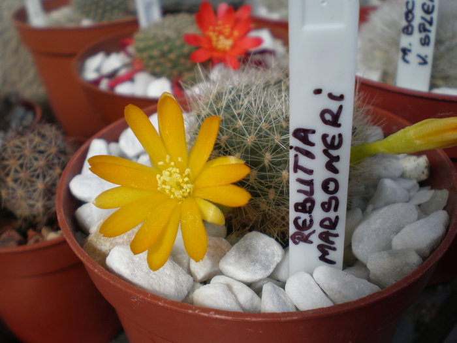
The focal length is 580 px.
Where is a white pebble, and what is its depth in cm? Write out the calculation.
Position in the image: (147, 277)
Edges: (108, 257), (189, 290)
Span in the image = √((189 − 108)² + (290 − 257)²) = 87 px
Physical span ≈ 2.0 cm
Depth = focal length × physical span / span in the image = 580 × 2.0 / 87 = 13.3 cm
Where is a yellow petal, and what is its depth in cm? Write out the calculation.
Position in the image: (172, 129)
Edges: (164, 93), (182, 171)
Span in the image = √((182 − 164)² + (171 − 93)²) = 80 px
Physical span ≈ 1.8 cm
Depth = focal length × physical span / span in the image = 580 × 1.8 / 80 = 13.1 cm
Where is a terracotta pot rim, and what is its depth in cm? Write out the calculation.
Position in the image: (66, 28)
Edges: (11, 19), (135, 20)
Span in the image = √((135 − 11)² + (20 − 19)²) = 124 px
Physical span ≈ 6.0 cm
Depth = focal length × physical span / span in the image = 580 × 6.0 / 124 = 28.1 cm
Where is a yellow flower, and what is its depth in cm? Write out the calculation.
Position in the image: (169, 185)
Edges: (148, 264), (181, 110)
Span in the image = √((181 − 148)² + (264 − 110)²) = 157 px
Physical span ≈ 3.4 cm
Depth = focal length × physical span / span in the image = 580 × 3.4 / 157 = 12.6 cm
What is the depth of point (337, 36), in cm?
10.7
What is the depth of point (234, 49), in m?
0.214
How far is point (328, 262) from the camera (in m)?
0.131
